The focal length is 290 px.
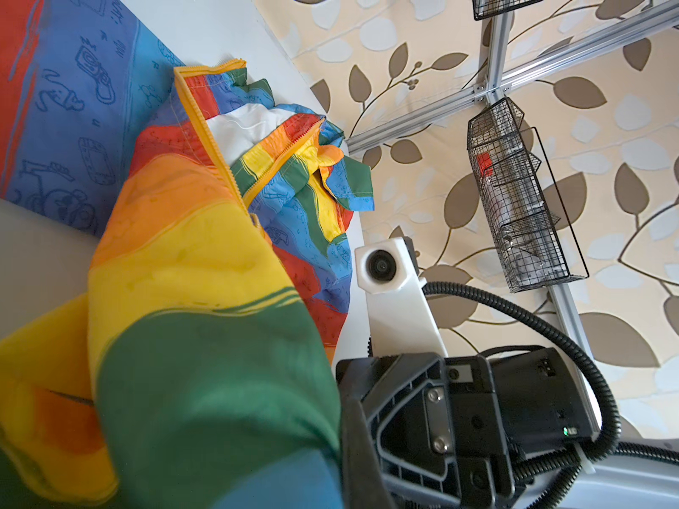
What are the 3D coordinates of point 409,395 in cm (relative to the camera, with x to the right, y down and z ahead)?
(3.9, 7.3, 15.8)

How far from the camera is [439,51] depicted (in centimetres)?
65.4

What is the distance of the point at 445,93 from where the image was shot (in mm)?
773

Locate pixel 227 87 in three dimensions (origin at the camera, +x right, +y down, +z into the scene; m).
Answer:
(-0.129, -0.181, 0.327)

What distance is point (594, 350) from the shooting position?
1.949 feet

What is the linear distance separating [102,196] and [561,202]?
827mm

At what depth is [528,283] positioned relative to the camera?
54.5 centimetres

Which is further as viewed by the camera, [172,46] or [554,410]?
[172,46]

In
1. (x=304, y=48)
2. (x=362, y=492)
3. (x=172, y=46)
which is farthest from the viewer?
(x=304, y=48)

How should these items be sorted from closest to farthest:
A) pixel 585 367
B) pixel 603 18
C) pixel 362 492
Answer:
pixel 362 492, pixel 585 367, pixel 603 18

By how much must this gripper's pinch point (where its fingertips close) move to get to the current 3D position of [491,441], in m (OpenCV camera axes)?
(0.089, 0.050, 0.070)

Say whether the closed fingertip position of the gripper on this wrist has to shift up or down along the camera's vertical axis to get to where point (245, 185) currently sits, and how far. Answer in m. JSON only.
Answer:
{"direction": "up", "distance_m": 0.113}

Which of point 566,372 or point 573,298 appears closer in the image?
point 566,372

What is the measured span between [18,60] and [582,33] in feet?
3.238

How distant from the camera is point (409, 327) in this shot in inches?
8.35

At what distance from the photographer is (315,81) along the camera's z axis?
2.187 feet

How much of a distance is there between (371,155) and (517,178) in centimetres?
40.4

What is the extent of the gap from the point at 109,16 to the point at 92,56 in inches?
1.84

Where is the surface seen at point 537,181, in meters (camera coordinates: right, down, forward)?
(0.450, -0.155, 0.644)

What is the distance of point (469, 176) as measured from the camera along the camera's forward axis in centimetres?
76.2

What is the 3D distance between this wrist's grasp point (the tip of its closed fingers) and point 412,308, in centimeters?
13.1

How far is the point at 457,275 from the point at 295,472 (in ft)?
2.407

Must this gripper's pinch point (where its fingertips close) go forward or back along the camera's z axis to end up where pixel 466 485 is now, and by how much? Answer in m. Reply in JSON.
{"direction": "forward", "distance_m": 0.062}

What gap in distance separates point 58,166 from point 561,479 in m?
0.365

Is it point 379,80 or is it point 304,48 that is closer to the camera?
point 304,48

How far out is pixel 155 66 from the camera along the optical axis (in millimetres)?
246

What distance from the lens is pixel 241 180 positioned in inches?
10.73
